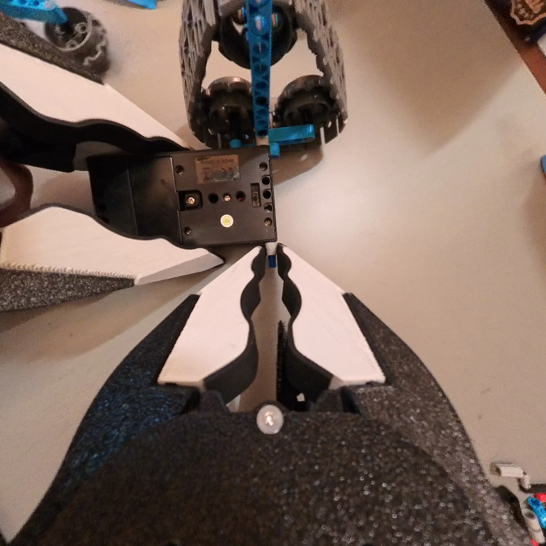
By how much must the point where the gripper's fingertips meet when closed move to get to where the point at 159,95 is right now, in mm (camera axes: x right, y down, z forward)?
(-82, -115, 16)

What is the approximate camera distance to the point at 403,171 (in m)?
0.178

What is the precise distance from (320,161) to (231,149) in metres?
0.075

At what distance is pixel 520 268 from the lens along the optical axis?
179 millimetres

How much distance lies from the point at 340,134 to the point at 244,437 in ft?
0.656

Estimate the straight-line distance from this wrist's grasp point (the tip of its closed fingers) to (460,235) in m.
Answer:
0.150

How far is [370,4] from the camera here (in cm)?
18.5

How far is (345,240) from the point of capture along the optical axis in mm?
172

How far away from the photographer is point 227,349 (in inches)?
2.83

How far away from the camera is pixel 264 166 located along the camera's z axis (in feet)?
0.453

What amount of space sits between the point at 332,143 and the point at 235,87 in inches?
3.55

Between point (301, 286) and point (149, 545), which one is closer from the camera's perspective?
point (149, 545)

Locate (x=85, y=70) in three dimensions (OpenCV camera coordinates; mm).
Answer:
(-82, -89, 100)

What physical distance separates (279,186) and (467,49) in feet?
0.646

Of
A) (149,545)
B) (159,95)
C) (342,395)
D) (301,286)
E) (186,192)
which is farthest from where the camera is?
(159,95)

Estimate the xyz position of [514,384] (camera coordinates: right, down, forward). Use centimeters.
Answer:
(18.2, 8.4, 17.2)

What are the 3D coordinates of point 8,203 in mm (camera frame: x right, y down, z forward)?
(-108, -28, 93)

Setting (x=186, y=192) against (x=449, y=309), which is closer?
(x=186, y=192)

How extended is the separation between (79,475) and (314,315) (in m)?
0.071

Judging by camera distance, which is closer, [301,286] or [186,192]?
[301,286]

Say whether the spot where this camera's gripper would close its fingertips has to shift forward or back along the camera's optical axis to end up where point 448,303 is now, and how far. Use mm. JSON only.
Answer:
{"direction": "forward", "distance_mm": 21}

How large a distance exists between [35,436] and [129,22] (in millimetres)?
296

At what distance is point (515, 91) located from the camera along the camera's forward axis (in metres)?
0.189

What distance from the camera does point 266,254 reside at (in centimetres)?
14.5

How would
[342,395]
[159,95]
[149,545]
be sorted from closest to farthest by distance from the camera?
[149,545] → [342,395] → [159,95]

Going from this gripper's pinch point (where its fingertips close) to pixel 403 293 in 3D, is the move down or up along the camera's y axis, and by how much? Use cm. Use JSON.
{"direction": "down", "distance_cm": 3.0}

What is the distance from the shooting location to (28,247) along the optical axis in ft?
0.253
